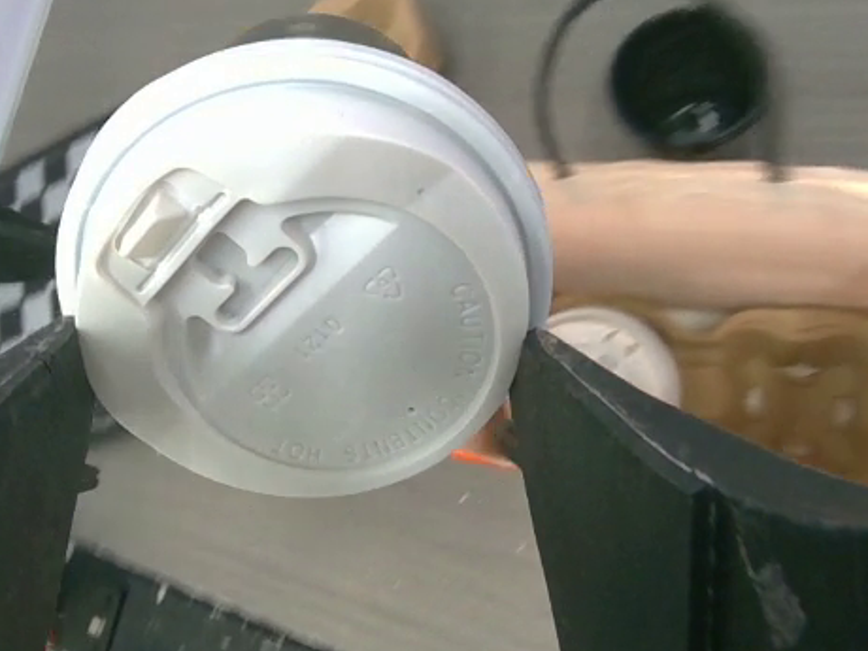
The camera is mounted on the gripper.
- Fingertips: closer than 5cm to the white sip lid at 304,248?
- Yep
